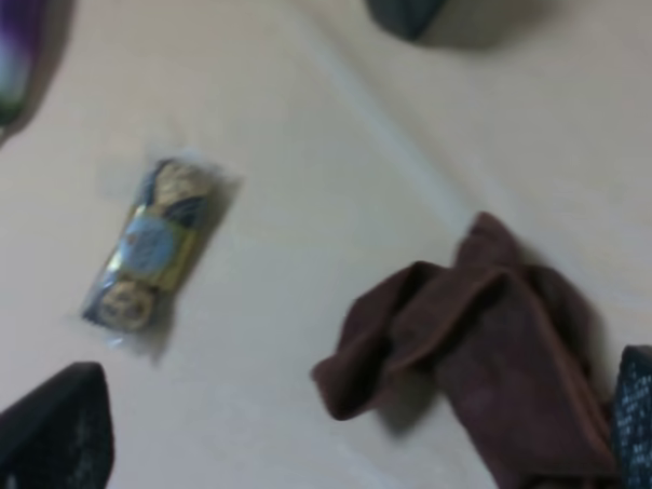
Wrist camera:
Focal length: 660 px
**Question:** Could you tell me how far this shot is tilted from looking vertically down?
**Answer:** 20 degrees

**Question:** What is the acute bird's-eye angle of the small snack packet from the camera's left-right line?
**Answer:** 69 degrees

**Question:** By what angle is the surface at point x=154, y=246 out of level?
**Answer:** 48 degrees

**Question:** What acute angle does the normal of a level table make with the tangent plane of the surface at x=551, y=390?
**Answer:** 62 degrees

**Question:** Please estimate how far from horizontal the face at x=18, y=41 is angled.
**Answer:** 68 degrees

